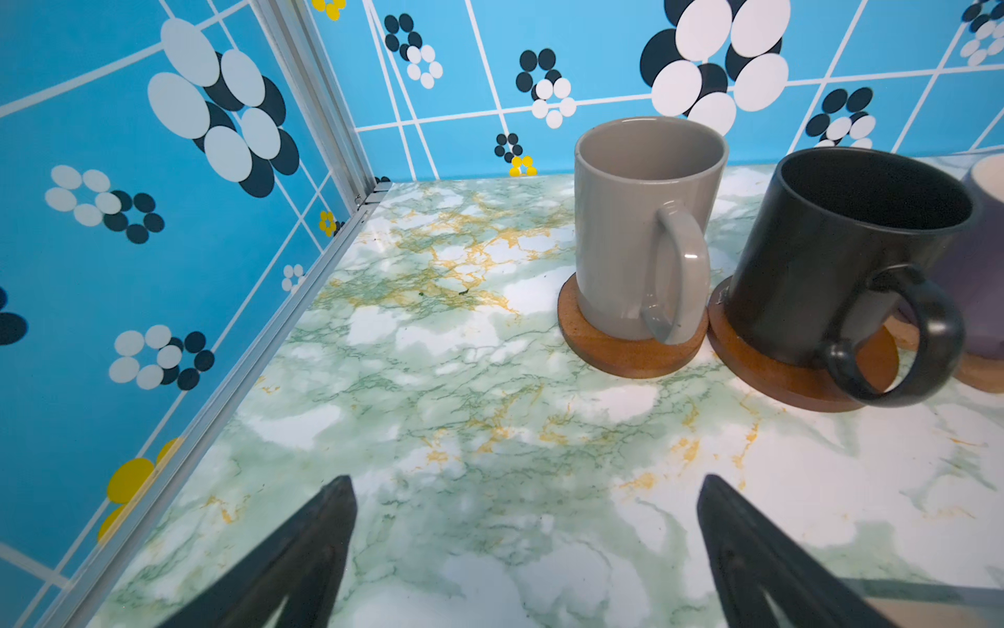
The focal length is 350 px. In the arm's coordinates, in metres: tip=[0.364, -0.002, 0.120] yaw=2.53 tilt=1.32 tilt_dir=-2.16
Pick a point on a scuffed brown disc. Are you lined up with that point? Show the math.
Scuffed brown disc: at (625, 358)
Spot straight below the gripper: (543, 592)
Offset right in the image ≈ 0.063 m
Offset up in the image ≈ 0.114 m
Image right, in the arm's axes = (cos(yaw), sin(yaw)) = (cos(2.53), sin(2.53)) = (-0.819, 0.574)
Image up, in the arm's axes = (-sin(yaw), cos(yaw)) = (-0.574, -0.819)
Move = offset right × image right + offset up × image up = 0.063 × (-0.819, 0.574) + 0.114 × (-0.574, -0.819) = (-0.117, -0.057) m
Target = tip + move = (0.364, -0.002) + (-0.117, -0.057) = (0.247, -0.059) m
Distance to move = √((-0.117)² + (-0.057)²) = 0.130 m
Lined up (within 0.02 m)? 0.130 ≥ 0.02, so no
